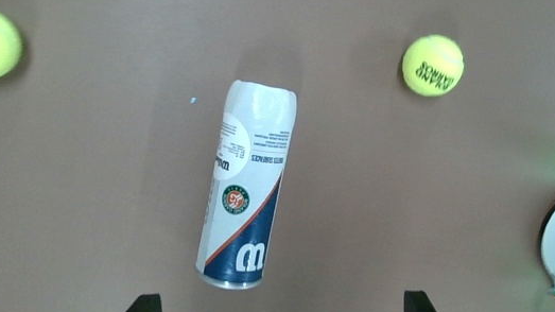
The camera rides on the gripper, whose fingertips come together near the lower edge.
Q: Relative to the hand, does the can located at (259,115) fall on the left or right?
A: left
Q: what depth is the tennis ball located at (433,59) at
Roughly is fine. Don't use digits.
A: forty-five centimetres
Q: wrist cam says up or down from the tool axis for the tennis ball located at (433,59)?
A: up
Q: What depth would a depth sensor at the camera report for the can? Roughly is fine. Don't use digits.
A: forty-one centimetres
